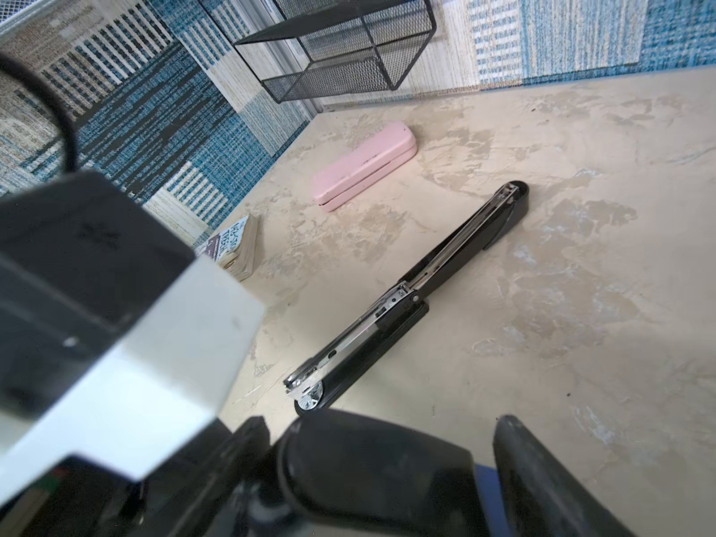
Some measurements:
- TCP lateral offset to the flat-opened black-and-chrome stapler: Right: 28mm
- gripper advance to level with the flat-opened black-and-chrome stapler: 166mm
